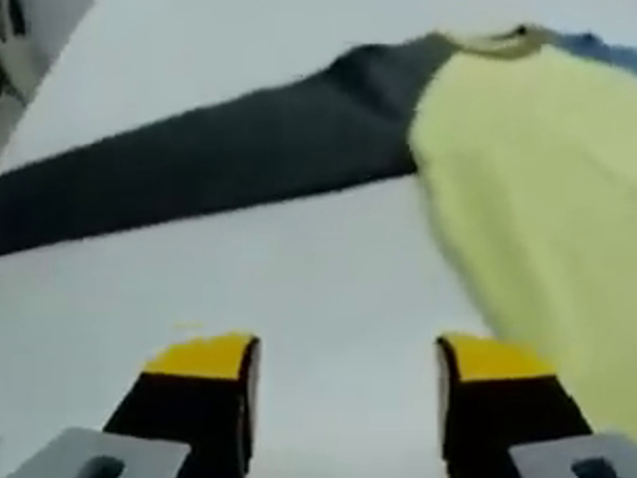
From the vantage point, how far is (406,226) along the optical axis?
24.4cm

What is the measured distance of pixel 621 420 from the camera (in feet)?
0.495

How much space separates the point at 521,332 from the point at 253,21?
1.450ft

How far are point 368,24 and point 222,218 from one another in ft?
1.059

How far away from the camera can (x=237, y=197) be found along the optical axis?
26.2 centimetres

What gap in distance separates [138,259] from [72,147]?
145 mm

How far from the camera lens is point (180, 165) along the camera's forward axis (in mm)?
285

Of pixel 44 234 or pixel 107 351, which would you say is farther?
pixel 44 234

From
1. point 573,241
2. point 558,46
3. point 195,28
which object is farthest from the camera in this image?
point 195,28

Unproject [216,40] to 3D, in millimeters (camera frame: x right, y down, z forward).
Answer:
(-113, -208, 434)

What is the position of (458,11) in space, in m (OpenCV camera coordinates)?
(0.178, -0.282, 0.488)

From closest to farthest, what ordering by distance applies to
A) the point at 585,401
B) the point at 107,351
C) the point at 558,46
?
the point at 585,401 → the point at 107,351 → the point at 558,46

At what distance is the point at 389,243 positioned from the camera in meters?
0.237

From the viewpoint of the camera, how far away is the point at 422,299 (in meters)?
0.210

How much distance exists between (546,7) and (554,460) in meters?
0.655

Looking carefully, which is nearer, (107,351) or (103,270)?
(107,351)

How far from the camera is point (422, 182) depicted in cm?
26.6

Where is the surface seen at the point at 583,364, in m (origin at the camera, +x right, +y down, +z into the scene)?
(0.118, 0.064, 0.174)

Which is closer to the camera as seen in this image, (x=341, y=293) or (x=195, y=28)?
(x=341, y=293)

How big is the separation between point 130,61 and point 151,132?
0.160 m

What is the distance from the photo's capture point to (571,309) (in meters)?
0.194

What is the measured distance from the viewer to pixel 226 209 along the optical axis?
258 mm
